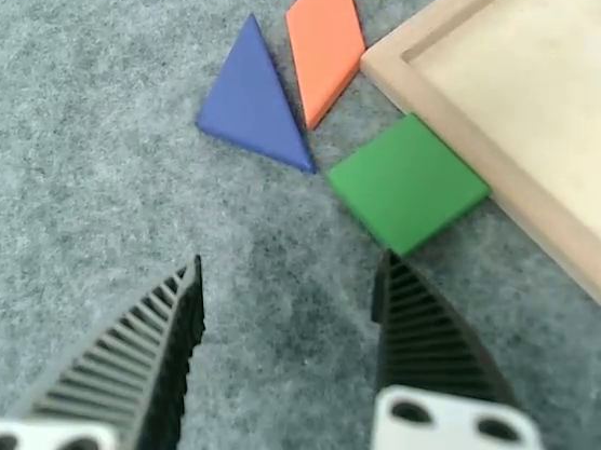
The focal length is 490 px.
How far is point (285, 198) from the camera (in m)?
0.169
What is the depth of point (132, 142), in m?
0.188
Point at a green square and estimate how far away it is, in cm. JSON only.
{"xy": [406, 183], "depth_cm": 15.3}
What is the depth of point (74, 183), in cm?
18.7
